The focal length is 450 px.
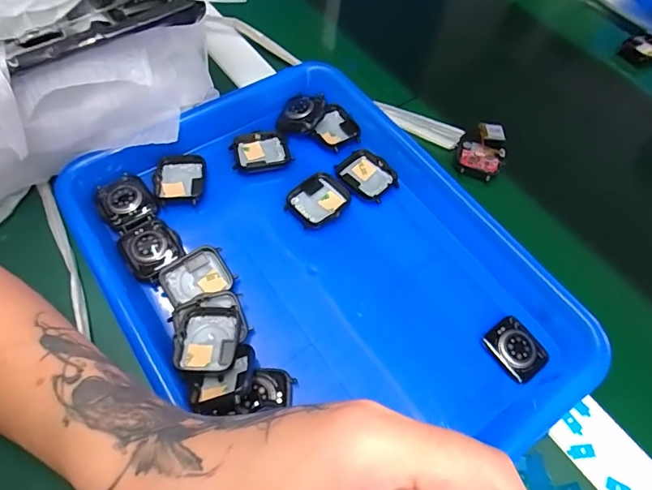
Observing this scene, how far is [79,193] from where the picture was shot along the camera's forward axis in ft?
1.110

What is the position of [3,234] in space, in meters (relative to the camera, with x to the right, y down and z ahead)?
(-0.239, -0.008, 0.336)

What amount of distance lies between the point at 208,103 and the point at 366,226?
0.163m

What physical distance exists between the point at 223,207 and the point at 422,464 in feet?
0.879

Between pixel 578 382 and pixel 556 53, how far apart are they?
2139mm

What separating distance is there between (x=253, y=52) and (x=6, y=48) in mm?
251

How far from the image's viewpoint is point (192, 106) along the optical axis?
1.200 ft

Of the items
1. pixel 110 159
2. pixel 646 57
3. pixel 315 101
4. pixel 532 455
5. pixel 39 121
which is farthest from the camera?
pixel 646 57

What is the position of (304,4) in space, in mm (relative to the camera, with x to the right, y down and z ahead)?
(-39, -438, 824)

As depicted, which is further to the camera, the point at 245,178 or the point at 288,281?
the point at 245,178

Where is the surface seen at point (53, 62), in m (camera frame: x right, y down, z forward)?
(-0.166, -0.111, 0.275)

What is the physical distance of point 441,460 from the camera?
0.449 feet

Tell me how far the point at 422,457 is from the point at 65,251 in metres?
0.294

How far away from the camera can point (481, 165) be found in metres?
0.379

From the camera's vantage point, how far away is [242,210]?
35.7 centimetres

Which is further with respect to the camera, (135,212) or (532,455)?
(135,212)

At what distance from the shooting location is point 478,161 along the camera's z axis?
380 mm

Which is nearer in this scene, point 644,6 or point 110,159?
point 110,159

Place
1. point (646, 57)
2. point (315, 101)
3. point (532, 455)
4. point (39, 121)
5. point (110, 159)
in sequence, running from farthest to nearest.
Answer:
point (646, 57), point (315, 101), point (110, 159), point (39, 121), point (532, 455)

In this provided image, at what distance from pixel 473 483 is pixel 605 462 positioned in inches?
7.83

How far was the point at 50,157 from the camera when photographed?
13.07 inches

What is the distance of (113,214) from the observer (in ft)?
1.086

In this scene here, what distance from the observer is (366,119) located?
0.394 metres
